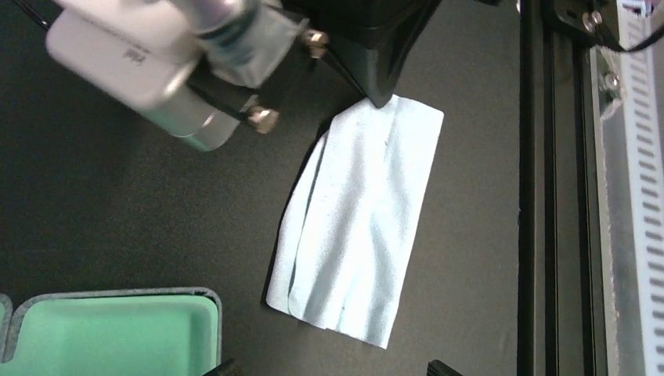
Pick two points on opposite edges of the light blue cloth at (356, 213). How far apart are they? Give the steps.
True size: about 6.8 cm
Edge pixels: (290, 198), (416, 228)
Size in the image = sqrt((416 - 290)^2 + (228 - 198)^2) = 130 px
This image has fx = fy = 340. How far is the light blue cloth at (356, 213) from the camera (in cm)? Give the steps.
Depth = focal length * true size / size in the image = 340 * 6.8 / 130 = 17.8 cm
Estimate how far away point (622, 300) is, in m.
0.218
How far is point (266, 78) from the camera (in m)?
0.065
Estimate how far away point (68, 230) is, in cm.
13.5
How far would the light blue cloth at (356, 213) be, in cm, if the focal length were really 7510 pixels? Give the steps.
Depth = focal length * true size / size in the image = 7510 * 6.8 / 130 = 392.8 cm
